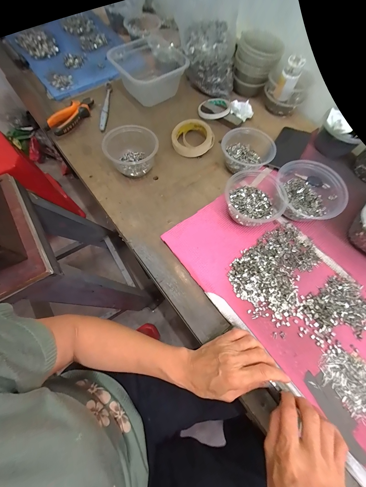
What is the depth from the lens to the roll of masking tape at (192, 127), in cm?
50.3
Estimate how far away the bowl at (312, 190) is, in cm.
41.9
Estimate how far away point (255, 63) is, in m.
0.50
